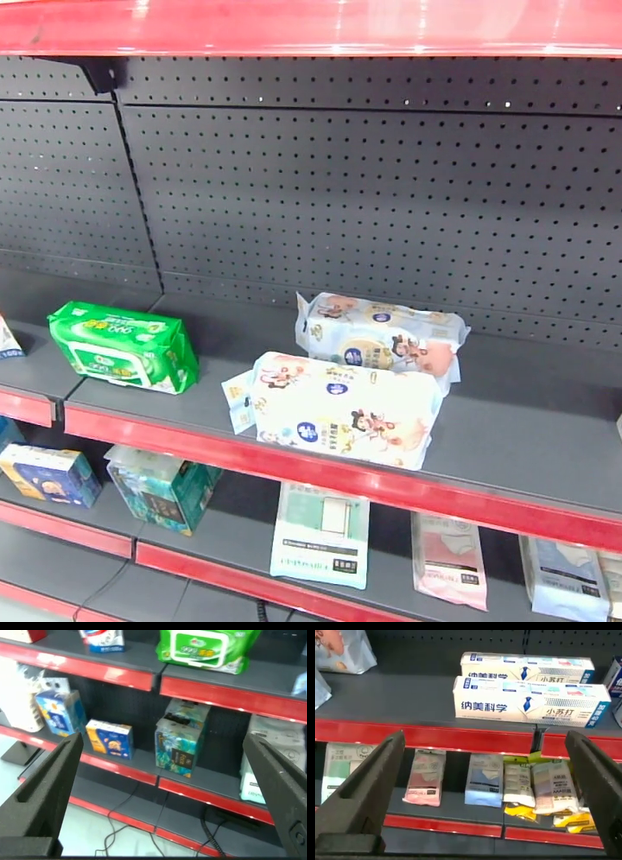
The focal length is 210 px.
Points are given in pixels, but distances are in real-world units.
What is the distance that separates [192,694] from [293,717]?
19.7cm

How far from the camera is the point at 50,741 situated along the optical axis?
84.1 centimetres

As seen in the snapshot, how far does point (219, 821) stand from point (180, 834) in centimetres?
19.2

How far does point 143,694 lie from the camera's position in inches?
33.85

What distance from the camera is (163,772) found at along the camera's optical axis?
743 millimetres

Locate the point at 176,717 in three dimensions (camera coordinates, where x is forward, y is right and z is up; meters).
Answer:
(0.663, 0.073, 0.085)

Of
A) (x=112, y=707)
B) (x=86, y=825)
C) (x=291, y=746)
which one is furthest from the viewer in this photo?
(x=86, y=825)

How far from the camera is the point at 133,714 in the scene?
94.9 centimetres

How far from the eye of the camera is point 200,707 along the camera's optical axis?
0.700 metres

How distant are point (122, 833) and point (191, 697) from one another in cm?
89.7

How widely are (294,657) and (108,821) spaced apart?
106.8 cm

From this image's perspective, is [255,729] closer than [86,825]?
Yes

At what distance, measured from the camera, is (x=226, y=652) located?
422 mm

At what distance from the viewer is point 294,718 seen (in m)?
0.406

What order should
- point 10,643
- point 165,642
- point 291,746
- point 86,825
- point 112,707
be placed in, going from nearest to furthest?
point 165,642, point 10,643, point 291,746, point 112,707, point 86,825

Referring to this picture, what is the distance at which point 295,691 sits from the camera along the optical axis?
15.77 inches

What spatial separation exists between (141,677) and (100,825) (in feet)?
3.019

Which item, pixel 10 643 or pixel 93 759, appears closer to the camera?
pixel 10 643

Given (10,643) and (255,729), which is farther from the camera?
(255,729)

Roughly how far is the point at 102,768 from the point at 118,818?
0.928ft

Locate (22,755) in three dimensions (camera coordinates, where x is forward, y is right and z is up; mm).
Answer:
(1360, -862, -70)

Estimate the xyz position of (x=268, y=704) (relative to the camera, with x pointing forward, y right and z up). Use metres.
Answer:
(0.413, 0.225, 0.079)

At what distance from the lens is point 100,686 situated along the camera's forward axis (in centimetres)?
90.6
